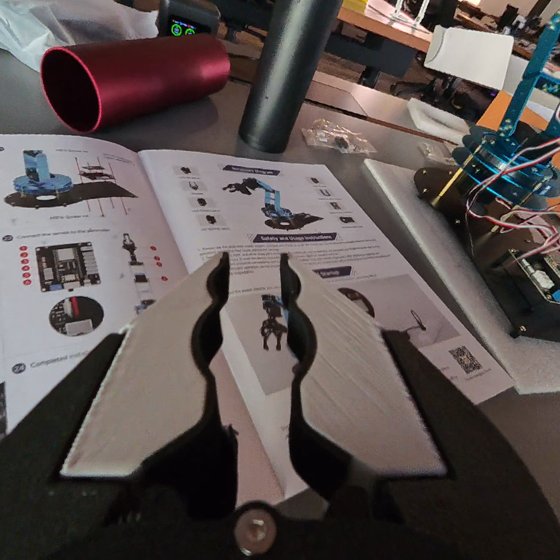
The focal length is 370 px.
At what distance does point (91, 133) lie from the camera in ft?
1.01

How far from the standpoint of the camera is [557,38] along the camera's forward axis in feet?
1.29

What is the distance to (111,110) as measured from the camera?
29.1cm

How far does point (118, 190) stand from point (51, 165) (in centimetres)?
4.6

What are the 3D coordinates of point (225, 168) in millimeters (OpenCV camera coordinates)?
(-52, -102, 341)

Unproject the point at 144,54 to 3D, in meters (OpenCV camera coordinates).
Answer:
(-0.117, -0.193, 0.316)

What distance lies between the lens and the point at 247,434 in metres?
0.18

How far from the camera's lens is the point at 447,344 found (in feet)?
0.95

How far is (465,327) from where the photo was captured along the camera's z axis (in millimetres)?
311

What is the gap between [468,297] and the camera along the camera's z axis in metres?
0.34

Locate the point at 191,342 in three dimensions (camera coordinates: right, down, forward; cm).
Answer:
(-2.2, 1.5, 8.9)

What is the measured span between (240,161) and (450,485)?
342 millimetres

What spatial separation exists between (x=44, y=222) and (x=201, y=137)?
198 millimetres

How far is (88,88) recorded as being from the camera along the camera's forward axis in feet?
1.07

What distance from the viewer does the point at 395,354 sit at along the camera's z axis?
0.09 m
